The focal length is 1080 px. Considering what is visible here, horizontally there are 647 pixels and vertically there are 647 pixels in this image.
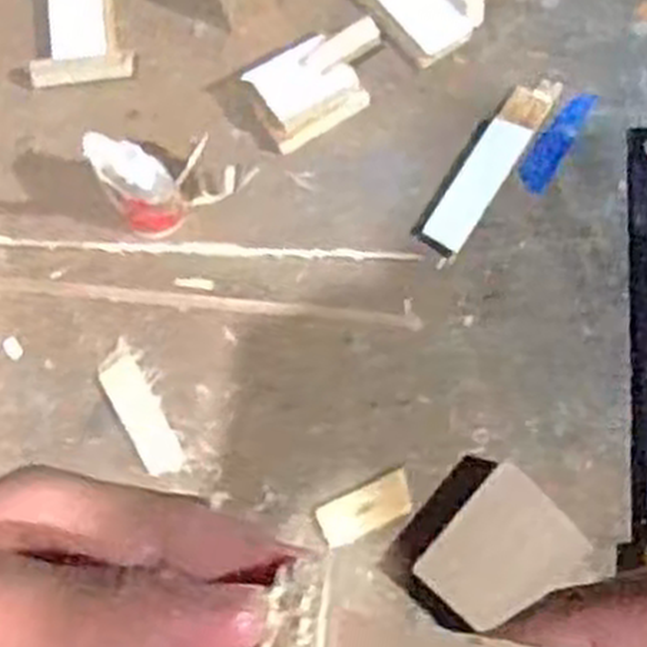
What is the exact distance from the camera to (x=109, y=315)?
2.296ft

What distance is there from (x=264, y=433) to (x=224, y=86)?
24.3cm

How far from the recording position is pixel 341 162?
0.718 metres

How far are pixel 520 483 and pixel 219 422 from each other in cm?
19.0

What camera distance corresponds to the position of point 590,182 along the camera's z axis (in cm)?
68.9

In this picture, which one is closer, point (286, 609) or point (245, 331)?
point (286, 609)

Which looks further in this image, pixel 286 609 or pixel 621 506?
pixel 621 506

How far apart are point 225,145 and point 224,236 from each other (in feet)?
0.204

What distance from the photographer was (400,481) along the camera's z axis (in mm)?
654

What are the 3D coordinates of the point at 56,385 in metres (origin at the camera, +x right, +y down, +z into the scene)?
(-0.169, 0.039, 0.697)

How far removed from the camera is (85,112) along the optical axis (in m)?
0.736

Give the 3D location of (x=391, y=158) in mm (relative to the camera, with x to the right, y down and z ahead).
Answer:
(45, -111, 716)

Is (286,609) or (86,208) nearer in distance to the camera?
(286,609)

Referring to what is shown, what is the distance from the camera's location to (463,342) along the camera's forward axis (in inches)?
26.60

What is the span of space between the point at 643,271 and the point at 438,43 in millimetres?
205

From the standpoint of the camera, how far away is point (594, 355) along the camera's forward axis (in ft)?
2.181

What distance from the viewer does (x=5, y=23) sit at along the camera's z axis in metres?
0.761

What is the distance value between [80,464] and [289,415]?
5.24 inches

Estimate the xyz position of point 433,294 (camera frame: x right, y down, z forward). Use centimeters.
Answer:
(7.0, -1.9, 68.3)

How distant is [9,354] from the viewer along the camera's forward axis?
70.4 centimetres

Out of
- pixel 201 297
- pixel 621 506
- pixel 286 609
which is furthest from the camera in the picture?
pixel 201 297

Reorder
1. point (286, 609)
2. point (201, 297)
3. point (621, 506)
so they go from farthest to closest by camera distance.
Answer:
point (201, 297), point (621, 506), point (286, 609)

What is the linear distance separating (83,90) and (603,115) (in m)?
0.350
